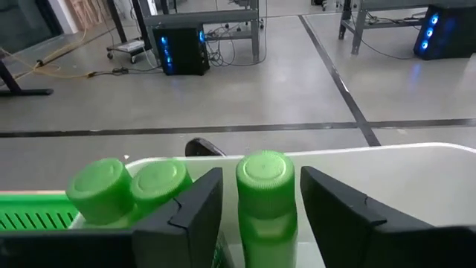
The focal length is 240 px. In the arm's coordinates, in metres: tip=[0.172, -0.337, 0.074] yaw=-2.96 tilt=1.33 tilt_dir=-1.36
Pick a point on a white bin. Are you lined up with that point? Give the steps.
White bin: pixel (401, 167)
Going straight down, the gripper lands at: (266, 174)
Offset right in the image ≈ 0.071 m
Offset up in the image ≈ 0.014 m
Image right, in the arm's axes = (cos(yaw), sin(yaw)) = (cos(-2.96), sin(-2.96)) = (-0.984, -0.181)
Image up, in the arm's axes = (-sin(yaw), cos(yaw)) = (0.181, -0.984)
Move = offset right × image right + offset up × image up = 0.071 × (-0.984, -0.181) + 0.014 × (0.181, -0.984) = (-0.067, -0.027) m
New position = tip + move = (0.172, -0.337) + (-0.067, -0.027) = (0.105, -0.364) m
Distance to move = √((-0.067)² + (-0.027)²) = 0.072 m
Lined up (within 0.02 m)? 0.072 ≥ 0.02, so no
